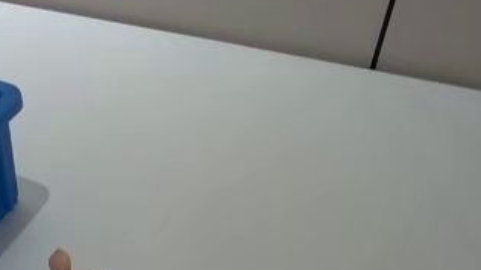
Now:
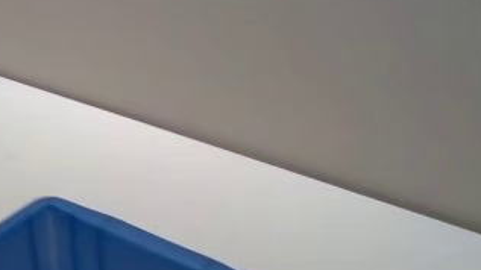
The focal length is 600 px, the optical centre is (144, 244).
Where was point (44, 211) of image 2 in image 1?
out of view
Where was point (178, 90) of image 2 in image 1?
out of view
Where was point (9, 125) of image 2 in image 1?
out of view
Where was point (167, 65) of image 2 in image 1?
out of view
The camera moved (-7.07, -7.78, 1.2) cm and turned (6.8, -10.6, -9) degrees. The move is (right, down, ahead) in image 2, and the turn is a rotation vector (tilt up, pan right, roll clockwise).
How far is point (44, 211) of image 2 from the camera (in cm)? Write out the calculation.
Match in image 1: out of view, so can't triangulate
Depth ≈ 39.2 cm
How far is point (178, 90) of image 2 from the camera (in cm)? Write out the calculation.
Match in image 1: out of view, so can't triangulate
Depth ≈ 61.0 cm
